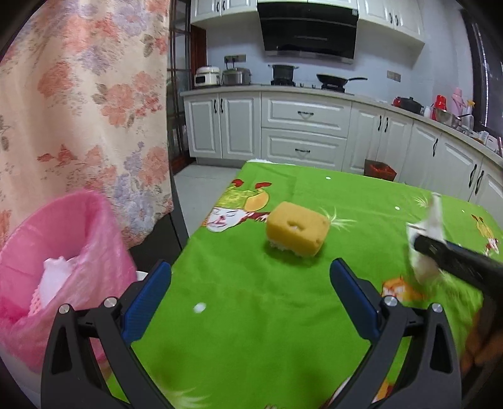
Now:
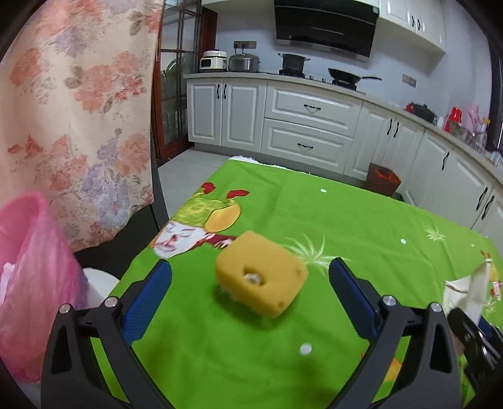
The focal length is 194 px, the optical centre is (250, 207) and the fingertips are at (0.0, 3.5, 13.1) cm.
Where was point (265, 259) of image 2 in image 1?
[301, 215]
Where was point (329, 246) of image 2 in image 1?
[340, 214]
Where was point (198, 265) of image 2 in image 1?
[247, 232]
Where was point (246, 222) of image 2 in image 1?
[275, 203]
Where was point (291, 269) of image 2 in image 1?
[319, 220]
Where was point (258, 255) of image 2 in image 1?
[295, 213]
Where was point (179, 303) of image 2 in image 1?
[240, 260]
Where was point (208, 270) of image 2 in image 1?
[256, 235]
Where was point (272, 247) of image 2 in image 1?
[303, 208]
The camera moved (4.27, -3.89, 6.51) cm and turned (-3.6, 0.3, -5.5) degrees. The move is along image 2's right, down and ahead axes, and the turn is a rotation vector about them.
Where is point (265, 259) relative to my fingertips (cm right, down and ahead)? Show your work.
In image 1: (301, 215)
Lens distortion: small
With the camera's turn undone = (301, 215) rotated by (3.6, -0.3, 5.5) degrees = (299, 208)
Shift in y = 208 - 259 = -51 px
Pixels from centre = 208 - 207 = 1 px
Depth = (focal length * move down - pixels from centre * move ahead) / shift = (194 * (-3.89) - 1 * 6.51) / (-51) = (-754.66 - 6.51) / (-51) = -761.17 / (-51) = 14.9 cm
Right of the camera = (x - centre x) * depth / focal length = (265 - 250) * 14.9 / 194 = 1.2 cm
Down from the camera = (y - centre y) * depth / focal length = (259 - 207) * 14.9 / 194 = 4.0 cm
Offset = (right, down, depth) - fingertips = (1.2, 4.0, 14.9) - (0.0, 3.5, 13.1) = (1.2, 0.5, 1.8) cm
Would the fingertips close on that exact spot? no
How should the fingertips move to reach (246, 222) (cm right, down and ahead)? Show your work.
In image 1: (275, 203)
Lens distortion: small
With the camera's turn undone = (275, 203) rotated by (3.6, -0.3, 5.5) degrees = (275, 193)
Shift in x = 275 - 246 = 29 px
Pixels from centre = 275 - 250 = 25 px
Depth = (focal length * move right - pixels from centre * move ahead) / shift = (194 * 4.27 - 25 * 6.51) / 29 = (828.38 - 162.75) / 29 = 665.63 / 29 = 23.0 cm
Right of the camera = (x - centre x) * depth / focal length = (246 - 250) * 23.0 / 194 = -0.5 cm
Down from the camera = (y - centre y) * depth / focal length = (222 - 207) * 23.0 / 194 = 1.8 cm
Offset = (right, down, depth) - fingertips = (-0.5, 1.8, 23.0) - (0.0, 3.5, 13.1) = (-0.5, -1.7, 9.9) cm
Would the fingertips close on that exact spot? no
